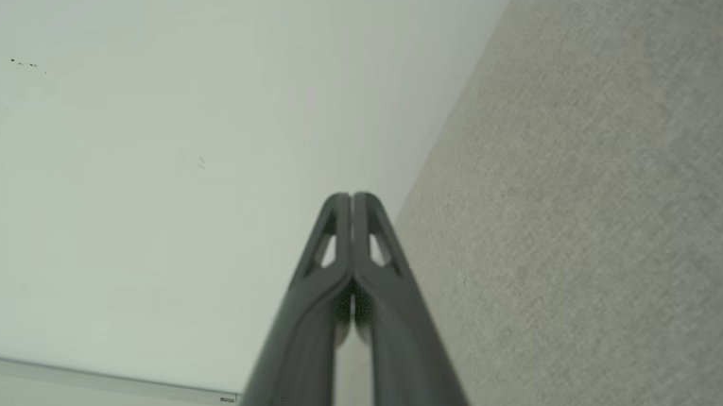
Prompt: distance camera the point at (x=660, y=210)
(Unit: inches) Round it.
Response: 7 in

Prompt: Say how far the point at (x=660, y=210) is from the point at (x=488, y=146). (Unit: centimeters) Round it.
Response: 15 cm

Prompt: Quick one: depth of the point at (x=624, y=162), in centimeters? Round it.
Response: 20 cm

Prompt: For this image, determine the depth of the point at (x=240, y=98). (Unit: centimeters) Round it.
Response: 62 cm

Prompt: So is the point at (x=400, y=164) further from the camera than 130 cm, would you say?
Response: no

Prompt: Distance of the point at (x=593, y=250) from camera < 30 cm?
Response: yes

